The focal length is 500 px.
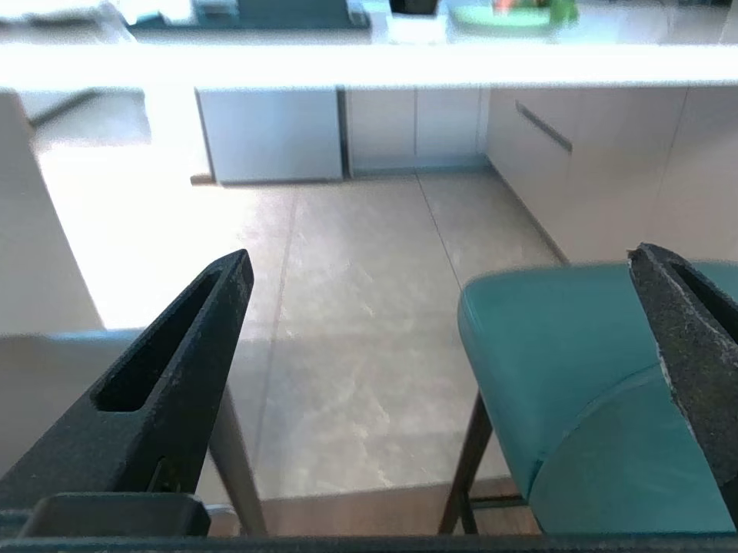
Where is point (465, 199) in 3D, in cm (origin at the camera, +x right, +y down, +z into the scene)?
(45.4, -36.0, 227.6)

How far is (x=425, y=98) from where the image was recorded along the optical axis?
2.397m

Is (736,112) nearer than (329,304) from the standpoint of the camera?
Yes

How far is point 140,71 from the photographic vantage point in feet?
1.937

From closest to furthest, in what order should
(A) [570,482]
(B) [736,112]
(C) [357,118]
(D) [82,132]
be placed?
(A) [570,482], (B) [736,112], (C) [357,118], (D) [82,132]

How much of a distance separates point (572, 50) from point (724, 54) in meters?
0.213

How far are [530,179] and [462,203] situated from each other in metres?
0.389

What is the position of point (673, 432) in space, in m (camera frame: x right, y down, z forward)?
(0.151, 0.077, 0.231)

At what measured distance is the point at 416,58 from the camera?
602 mm

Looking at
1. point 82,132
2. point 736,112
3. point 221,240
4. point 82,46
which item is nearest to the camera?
point 82,46

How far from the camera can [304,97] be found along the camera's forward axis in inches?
87.93

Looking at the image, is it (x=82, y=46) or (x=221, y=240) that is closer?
(x=82, y=46)

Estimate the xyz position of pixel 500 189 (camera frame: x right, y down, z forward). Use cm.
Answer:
(64.2, -42.4, 236.1)

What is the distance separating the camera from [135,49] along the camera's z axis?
58.3cm

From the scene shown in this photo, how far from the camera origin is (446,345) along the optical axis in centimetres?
143.1

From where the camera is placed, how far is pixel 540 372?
1.492 ft

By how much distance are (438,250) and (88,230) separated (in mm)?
1437

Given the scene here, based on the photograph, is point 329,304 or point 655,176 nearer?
point 655,176

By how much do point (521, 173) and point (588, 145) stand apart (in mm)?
589

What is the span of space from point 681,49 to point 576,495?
600 millimetres

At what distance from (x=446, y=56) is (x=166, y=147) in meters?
2.677

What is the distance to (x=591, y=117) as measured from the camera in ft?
4.599

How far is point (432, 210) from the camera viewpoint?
7.183ft
